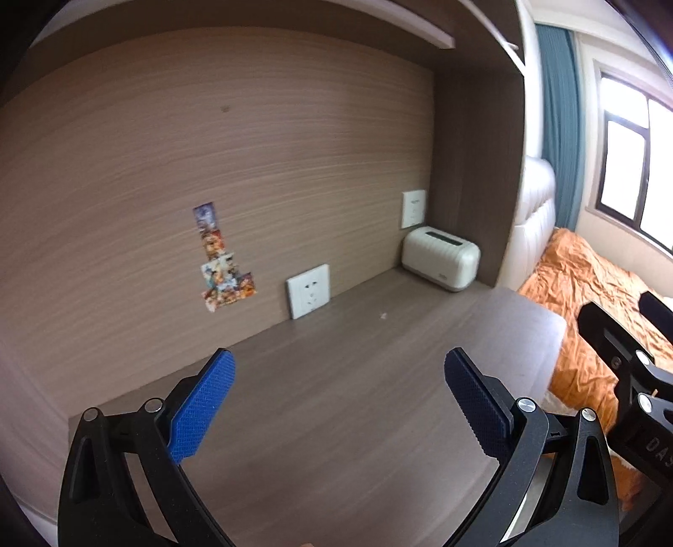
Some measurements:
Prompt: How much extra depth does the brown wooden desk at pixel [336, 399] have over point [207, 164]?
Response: around 56 mm

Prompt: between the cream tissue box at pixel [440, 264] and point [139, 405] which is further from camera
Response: the cream tissue box at pixel [440, 264]

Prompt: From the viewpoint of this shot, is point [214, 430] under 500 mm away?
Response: yes

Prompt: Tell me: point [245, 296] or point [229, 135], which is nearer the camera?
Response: point [229, 135]

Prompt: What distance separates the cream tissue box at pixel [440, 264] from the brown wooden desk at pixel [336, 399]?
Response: around 358 mm

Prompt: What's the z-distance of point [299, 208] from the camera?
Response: around 390 mm

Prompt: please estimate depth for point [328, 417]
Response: around 305 mm

